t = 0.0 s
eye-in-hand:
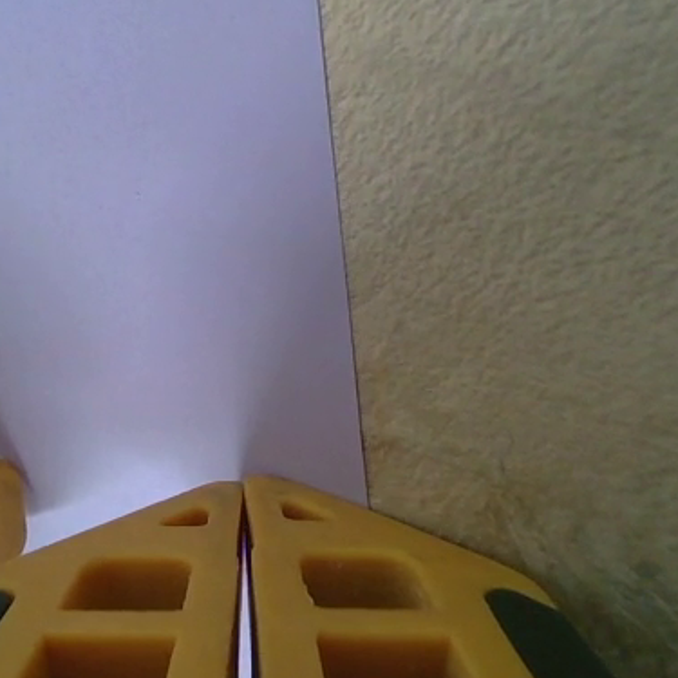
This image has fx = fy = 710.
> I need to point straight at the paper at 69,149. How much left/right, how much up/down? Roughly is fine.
The move is 1 inch left and 2 inches up.
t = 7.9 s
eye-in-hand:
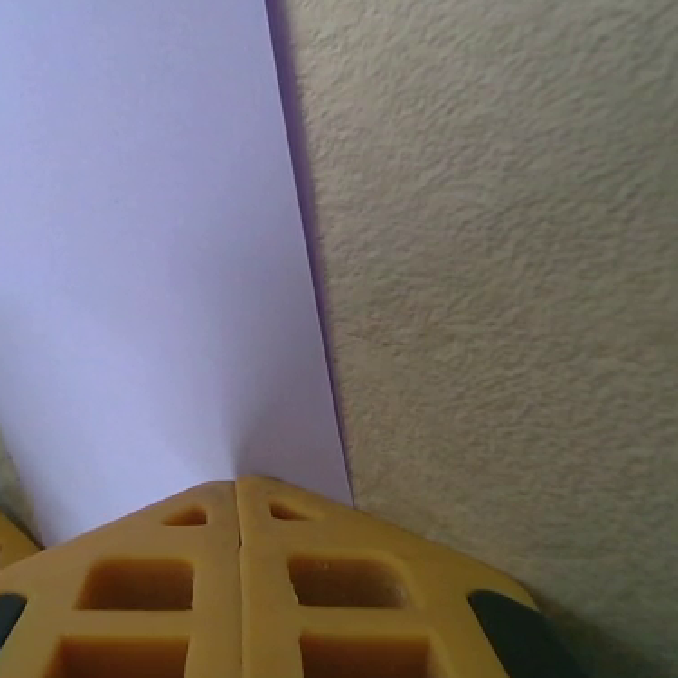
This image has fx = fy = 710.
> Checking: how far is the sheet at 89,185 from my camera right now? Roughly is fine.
4 inches or so.
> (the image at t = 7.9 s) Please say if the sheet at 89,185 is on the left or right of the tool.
Confirmed: left.
